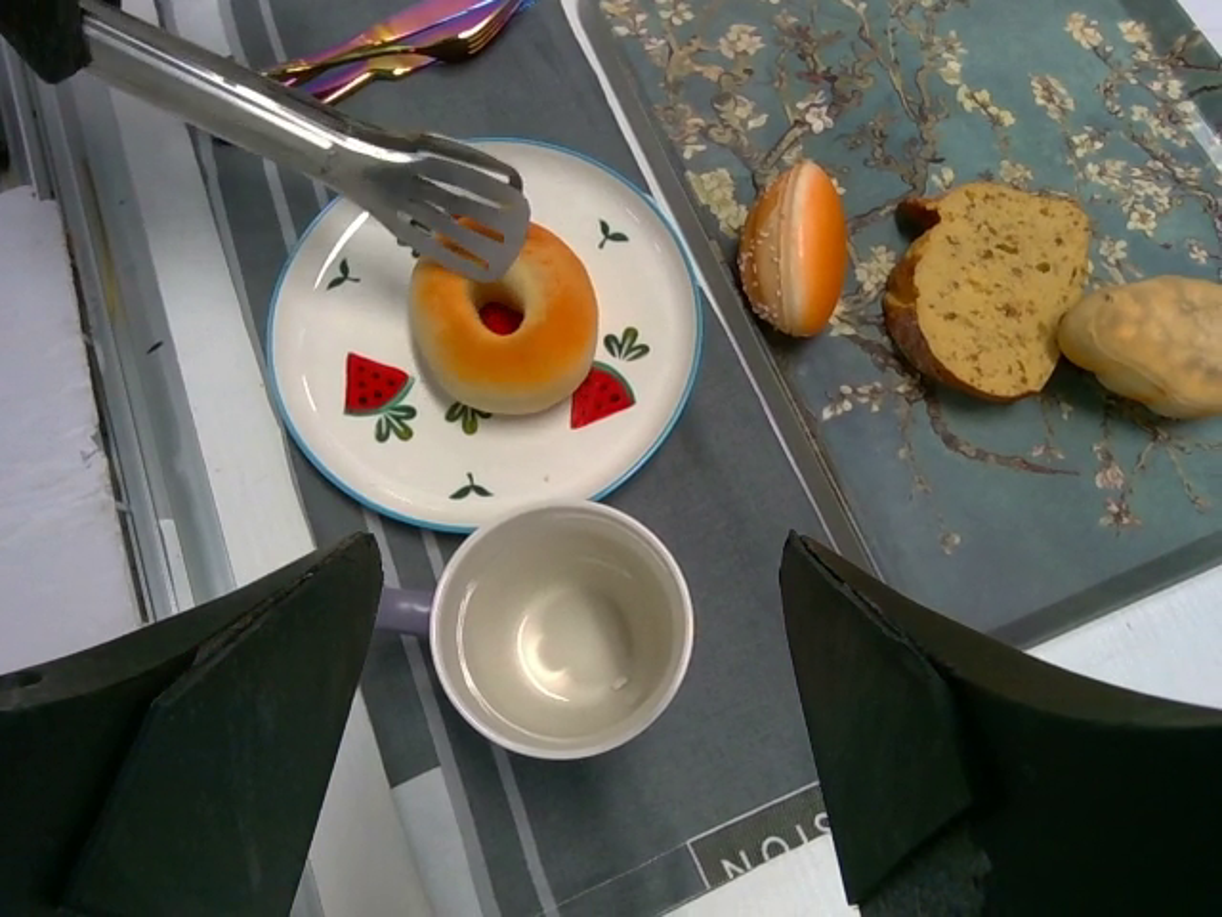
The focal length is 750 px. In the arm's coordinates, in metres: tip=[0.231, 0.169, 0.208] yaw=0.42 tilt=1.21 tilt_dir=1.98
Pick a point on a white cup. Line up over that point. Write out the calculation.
White cup: at (558, 612)
Spot straight below the gripper: (584, 641)
Offset right in the picture ≈ -0.011 m
Offset up in the picture ≈ 0.012 m
Picture right, in the arm's axes = (cos(yaw), sin(yaw)) = (cos(0.42), sin(0.42)) = (0.913, 0.408)
Picture up, in the arm's axes = (-sin(yaw), cos(yaw)) = (-0.408, 0.913)
Move = offset right · picture right + offset up · picture up = -0.011 · (0.913, 0.408) + 0.012 · (-0.408, 0.913) = (-0.015, 0.006) m
New position = tip + move = (0.231, 0.169) + (-0.015, 0.006) = (0.216, 0.175) m
Length of the move = √((-0.015)² + 0.006²) = 0.016 m
Lined up before the move (within 0.02 m)? 0.016 < 0.02, so yes
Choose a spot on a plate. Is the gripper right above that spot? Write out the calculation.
Plate: at (426, 459)
Spot straight below the gripper: (584, 641)
Offset right in the picture ≈ -0.074 m
Offset up in the picture ≈ 0.081 m
Picture right, in the arm's axes = (cos(yaw), sin(yaw)) = (cos(0.42), sin(0.42)) = (0.913, 0.408)
Picture up, in the arm's axes = (-sin(yaw), cos(yaw)) = (-0.408, 0.913)
Move = offset right · picture right + offset up · picture up = -0.074 · (0.913, 0.408) + 0.081 · (-0.408, 0.913) = (-0.101, 0.044) m
New position = tip + move = (0.231, 0.169) + (-0.101, 0.044) = (0.130, 0.213) m
Length of the move = √((-0.101)² + 0.044²) = 0.110 m
Lined up (within 0.02 m)? 0.110 ≥ 0.02, so no
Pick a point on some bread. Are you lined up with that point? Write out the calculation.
Bread: at (978, 297)
Spot straight below the gripper: (584, 641)
Offset right in the picture ≈ 0.181 m
Offset up in the picture ≈ 0.158 m
Picture right, in the arm's axes = (cos(yaw), sin(yaw)) = (cos(0.42), sin(0.42)) = (0.913, 0.408)
Picture up, in the arm's axes = (-sin(yaw), cos(yaw)) = (-0.408, 0.913)
Move = offset right · picture right + offset up · picture up = 0.181 · (0.913, 0.408) + 0.158 · (-0.408, 0.913) = (0.101, 0.218) m
New position = tip + move = (0.231, 0.169) + (0.101, 0.218) = (0.332, 0.387) m
Length of the move = √(0.101² + 0.218²) = 0.240 m
Lined up (within 0.02 m)? 0.240 ≥ 0.02, so no
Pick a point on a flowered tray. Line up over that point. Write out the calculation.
Flowered tray: at (1028, 516)
Spot straight below the gripper: (584, 641)
Offset right in the picture ≈ 0.205 m
Offset up in the picture ≈ 0.060 m
Picture right, in the arm's axes = (cos(yaw), sin(yaw)) = (cos(0.42), sin(0.42)) = (0.913, 0.408)
Picture up, in the arm's axes = (-sin(yaw), cos(yaw)) = (-0.408, 0.913)
Move = offset right · picture right + offset up · picture up = 0.205 · (0.913, 0.408) + 0.060 · (-0.408, 0.913) = (0.163, 0.138) m
New position = tip + move = (0.231, 0.169) + (0.163, 0.138) = (0.394, 0.307) m
Length of the move = √(0.163² + 0.138²) = 0.214 m
Lined up before the move (within 0.02 m)? 0.214 ≥ 0.02, so no
